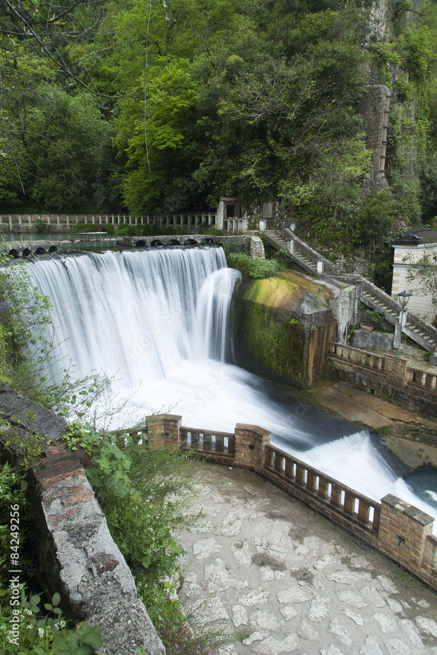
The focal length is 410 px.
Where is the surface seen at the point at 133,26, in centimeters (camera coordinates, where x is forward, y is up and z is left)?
(2250, 1650, 467)

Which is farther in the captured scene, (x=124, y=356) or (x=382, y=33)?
(x=382, y=33)

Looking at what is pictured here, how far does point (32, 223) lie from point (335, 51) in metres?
23.5

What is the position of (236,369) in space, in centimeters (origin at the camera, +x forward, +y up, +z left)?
(1527, -155, -68)

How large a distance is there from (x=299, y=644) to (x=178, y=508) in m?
2.11

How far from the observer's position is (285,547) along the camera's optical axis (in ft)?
20.9

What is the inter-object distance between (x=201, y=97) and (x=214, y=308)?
486 inches

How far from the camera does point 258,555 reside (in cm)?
618

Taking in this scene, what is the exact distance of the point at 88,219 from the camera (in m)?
32.4

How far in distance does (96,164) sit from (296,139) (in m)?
18.6

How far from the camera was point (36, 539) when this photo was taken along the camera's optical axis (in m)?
3.57

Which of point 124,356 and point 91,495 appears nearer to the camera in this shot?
point 91,495

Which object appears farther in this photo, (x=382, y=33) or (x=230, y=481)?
(x=382, y=33)

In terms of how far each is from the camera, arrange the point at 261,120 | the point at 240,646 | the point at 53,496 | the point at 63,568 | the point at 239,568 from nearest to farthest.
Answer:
the point at 63,568 → the point at 53,496 → the point at 240,646 → the point at 239,568 → the point at 261,120

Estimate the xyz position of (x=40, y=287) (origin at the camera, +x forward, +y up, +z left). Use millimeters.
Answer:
(11766, 1136, 5090)

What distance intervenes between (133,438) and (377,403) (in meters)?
8.69

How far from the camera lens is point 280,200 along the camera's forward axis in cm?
2166

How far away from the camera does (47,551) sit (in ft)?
10.7

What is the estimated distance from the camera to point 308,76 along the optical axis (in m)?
19.5

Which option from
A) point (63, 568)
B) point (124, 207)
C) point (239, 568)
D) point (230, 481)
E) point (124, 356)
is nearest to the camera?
point (63, 568)

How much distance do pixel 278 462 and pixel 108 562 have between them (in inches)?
212

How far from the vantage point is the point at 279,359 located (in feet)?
47.1

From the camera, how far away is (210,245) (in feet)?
58.3
